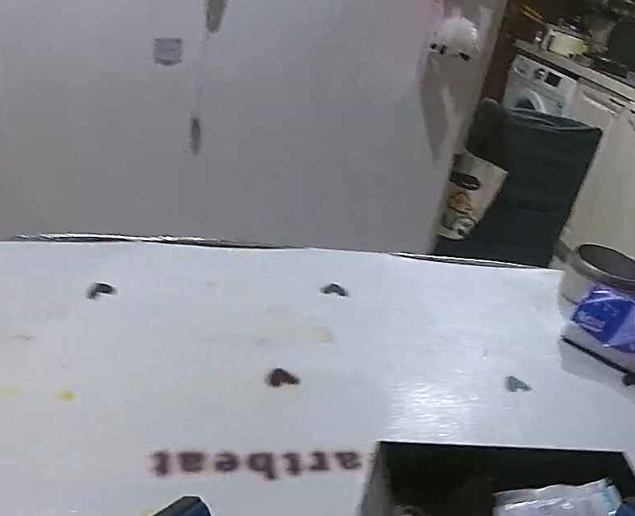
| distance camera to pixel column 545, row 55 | 2.9 m |
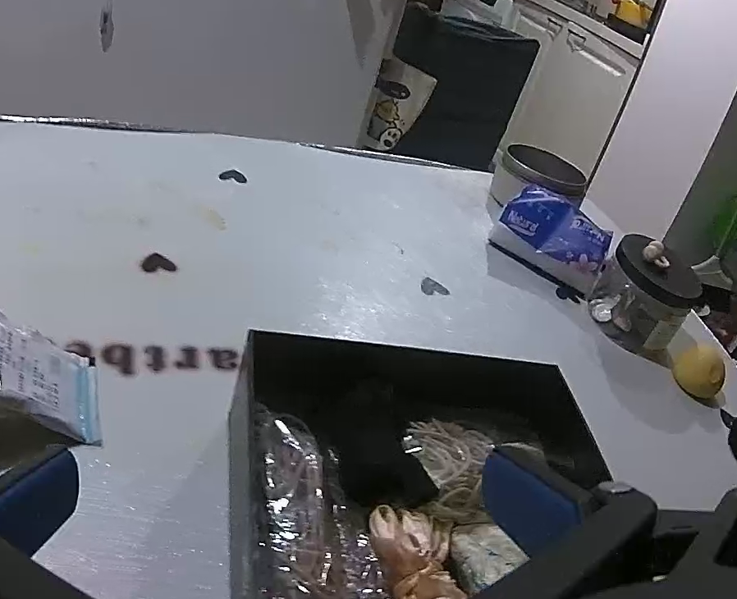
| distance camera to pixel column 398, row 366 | 0.3 m |
